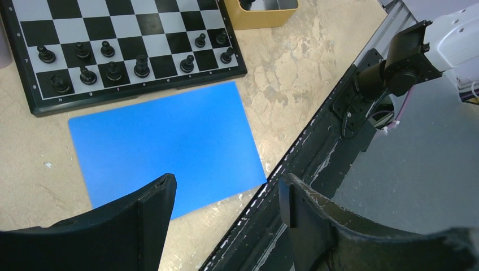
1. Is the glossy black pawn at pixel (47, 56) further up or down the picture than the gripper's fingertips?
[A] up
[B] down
[A] up
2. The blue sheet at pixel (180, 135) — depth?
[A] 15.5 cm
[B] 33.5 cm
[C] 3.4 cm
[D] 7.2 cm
[B] 33.5 cm
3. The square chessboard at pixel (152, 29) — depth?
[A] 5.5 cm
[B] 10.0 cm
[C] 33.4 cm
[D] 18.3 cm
[C] 33.4 cm
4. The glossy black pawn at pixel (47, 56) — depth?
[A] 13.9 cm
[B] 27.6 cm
[B] 27.6 cm
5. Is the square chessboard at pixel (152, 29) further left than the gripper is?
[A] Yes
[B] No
[A] Yes
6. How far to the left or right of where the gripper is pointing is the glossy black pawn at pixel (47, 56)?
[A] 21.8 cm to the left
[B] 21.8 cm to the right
[A] 21.8 cm to the left
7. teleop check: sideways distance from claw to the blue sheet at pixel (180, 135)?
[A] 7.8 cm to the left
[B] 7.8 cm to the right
[A] 7.8 cm to the left
